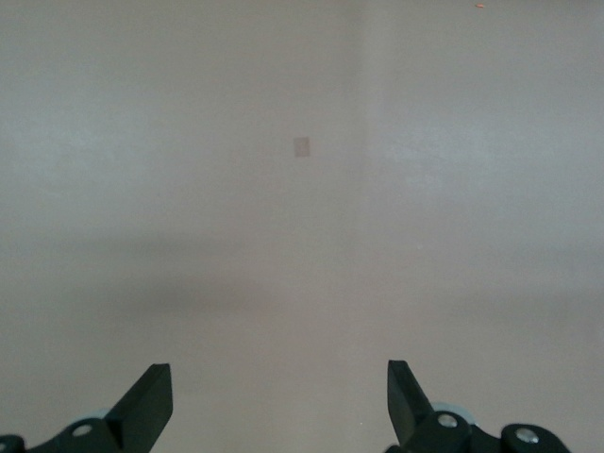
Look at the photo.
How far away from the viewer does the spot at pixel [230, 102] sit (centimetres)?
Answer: It's roughly 54.8 centimetres from the lens.
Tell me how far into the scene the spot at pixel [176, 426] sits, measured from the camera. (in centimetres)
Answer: It's roughly 62.0 centimetres from the lens.
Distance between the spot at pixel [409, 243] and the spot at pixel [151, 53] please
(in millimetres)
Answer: Somewhere around 487 millimetres.
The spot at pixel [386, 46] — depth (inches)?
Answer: Its depth is about 21.3 inches.
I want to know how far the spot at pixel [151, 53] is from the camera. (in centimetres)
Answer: It's 53.7 centimetres away.
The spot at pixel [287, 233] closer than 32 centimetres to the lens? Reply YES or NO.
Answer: NO
